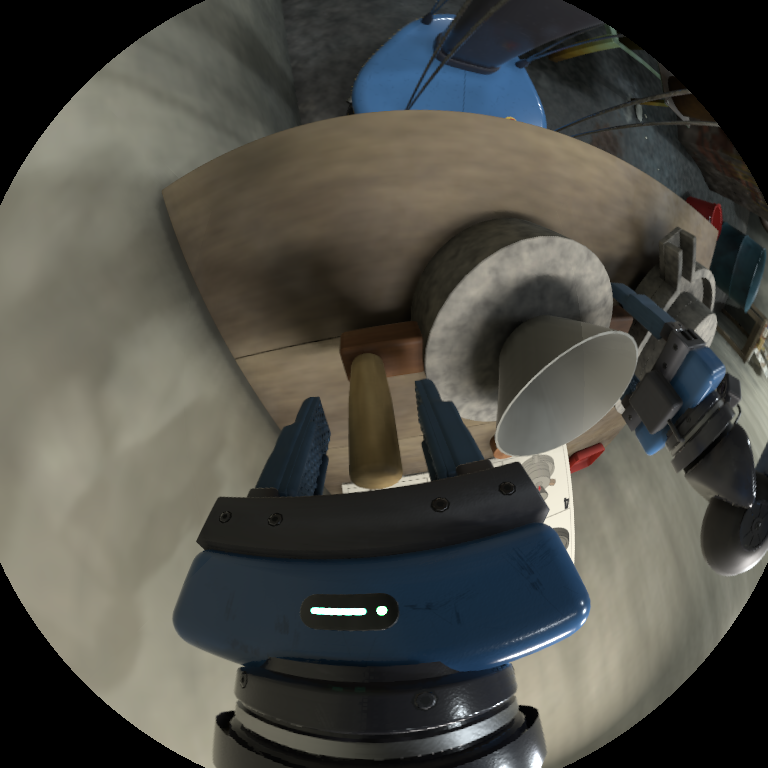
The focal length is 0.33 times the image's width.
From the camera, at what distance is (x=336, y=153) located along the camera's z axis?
11.0 centimetres

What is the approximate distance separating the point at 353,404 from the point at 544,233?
0.15 meters

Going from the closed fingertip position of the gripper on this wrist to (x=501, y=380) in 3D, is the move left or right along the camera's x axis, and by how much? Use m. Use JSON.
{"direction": "right", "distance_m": 0.079}

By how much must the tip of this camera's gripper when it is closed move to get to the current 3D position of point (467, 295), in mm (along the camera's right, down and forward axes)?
(55, -65, -20)

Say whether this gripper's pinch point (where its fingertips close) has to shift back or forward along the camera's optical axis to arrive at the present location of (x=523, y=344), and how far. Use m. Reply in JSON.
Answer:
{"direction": "back", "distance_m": 0.024}

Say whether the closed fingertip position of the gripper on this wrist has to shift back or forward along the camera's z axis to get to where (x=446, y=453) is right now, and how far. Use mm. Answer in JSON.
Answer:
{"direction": "back", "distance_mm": 66}

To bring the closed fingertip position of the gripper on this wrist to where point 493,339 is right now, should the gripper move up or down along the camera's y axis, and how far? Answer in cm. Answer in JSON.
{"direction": "up", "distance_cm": 4.4}

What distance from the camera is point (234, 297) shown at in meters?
0.17

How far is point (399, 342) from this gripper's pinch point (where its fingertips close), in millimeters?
47

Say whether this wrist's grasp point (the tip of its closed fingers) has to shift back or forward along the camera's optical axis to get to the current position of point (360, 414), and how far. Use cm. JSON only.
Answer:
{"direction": "back", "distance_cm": 2.3}

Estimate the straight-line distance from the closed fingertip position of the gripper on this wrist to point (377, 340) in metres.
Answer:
0.05

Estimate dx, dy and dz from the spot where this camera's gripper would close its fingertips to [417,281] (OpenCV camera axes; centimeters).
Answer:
(3.3, -9.2, 2.8)

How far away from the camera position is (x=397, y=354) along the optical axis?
6.69 inches

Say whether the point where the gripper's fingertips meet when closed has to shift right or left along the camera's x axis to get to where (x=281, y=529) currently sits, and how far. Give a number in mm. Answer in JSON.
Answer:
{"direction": "left", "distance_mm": 18}

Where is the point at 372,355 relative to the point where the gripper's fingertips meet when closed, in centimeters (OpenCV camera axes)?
(0.1, -3.3, 1.4)

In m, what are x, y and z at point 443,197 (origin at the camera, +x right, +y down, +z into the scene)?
(0.040, -0.125, 0.136)

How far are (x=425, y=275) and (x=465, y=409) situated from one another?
112 mm

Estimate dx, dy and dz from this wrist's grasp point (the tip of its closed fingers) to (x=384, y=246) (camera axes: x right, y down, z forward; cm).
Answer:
(0.9, -11.0, 0.7)

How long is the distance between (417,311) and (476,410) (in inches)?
3.86

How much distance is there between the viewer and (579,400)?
0.513ft
